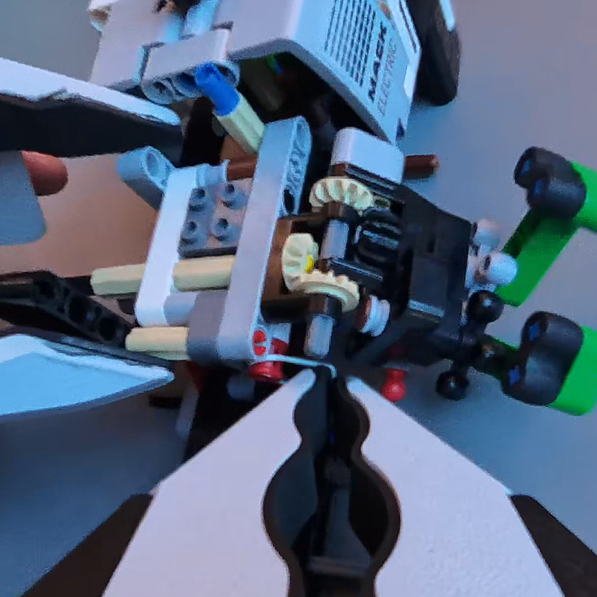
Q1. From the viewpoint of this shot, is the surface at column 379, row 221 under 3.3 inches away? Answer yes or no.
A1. no

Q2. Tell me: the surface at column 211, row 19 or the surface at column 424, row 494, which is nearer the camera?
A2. surface at column 424, row 494

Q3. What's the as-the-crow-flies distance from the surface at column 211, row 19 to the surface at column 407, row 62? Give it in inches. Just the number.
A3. 1.8

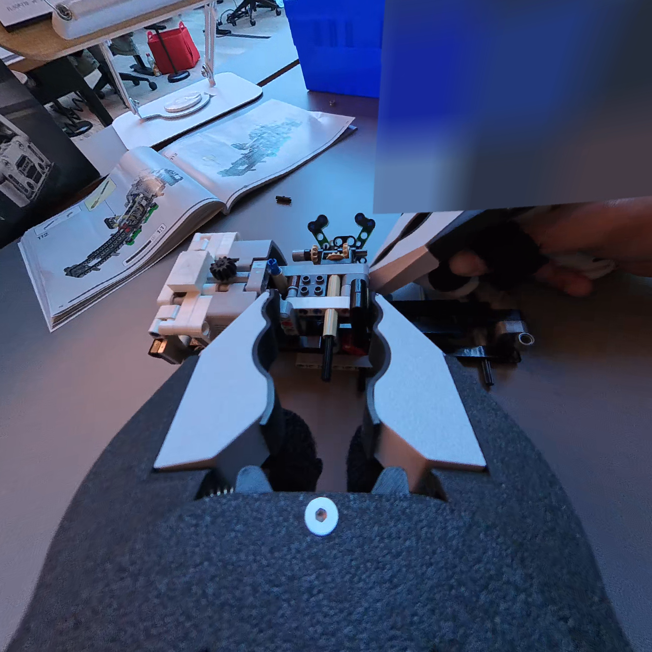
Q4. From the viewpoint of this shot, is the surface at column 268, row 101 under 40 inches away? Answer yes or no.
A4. yes

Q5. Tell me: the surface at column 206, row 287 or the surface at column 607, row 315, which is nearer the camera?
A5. surface at column 206, row 287

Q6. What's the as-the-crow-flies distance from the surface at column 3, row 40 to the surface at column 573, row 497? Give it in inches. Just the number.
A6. 22.4

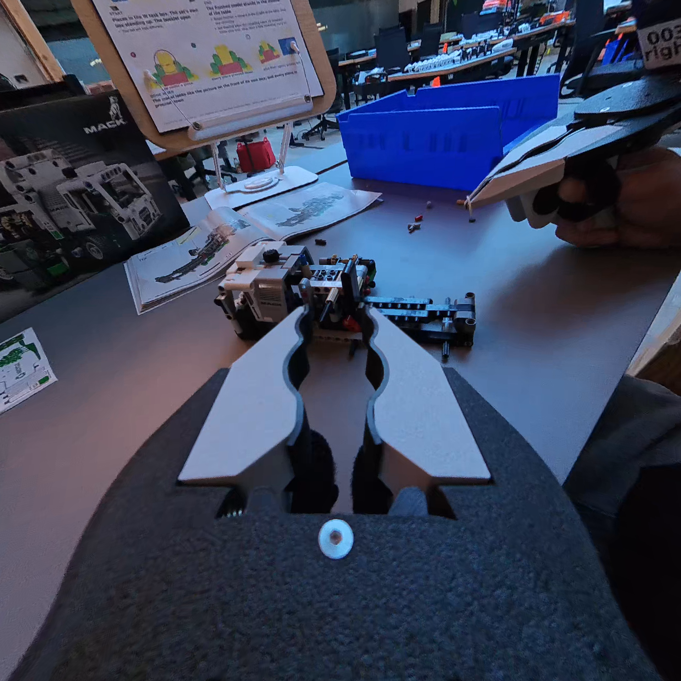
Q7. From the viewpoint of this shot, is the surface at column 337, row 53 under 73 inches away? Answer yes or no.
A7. no

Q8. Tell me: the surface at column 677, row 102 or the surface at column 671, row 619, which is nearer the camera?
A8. surface at column 671, row 619

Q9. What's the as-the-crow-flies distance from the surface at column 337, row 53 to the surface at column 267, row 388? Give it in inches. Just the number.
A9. 229.9

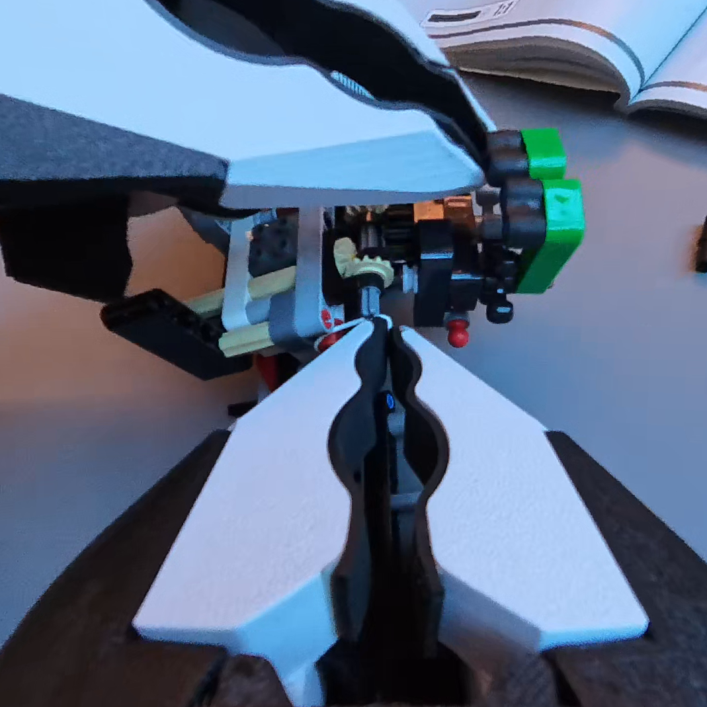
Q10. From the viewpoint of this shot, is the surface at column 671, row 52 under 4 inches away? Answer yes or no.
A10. no

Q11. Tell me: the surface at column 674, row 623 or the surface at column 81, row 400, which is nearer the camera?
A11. surface at column 674, row 623

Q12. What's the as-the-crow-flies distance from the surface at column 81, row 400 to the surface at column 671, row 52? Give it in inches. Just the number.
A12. 10.3

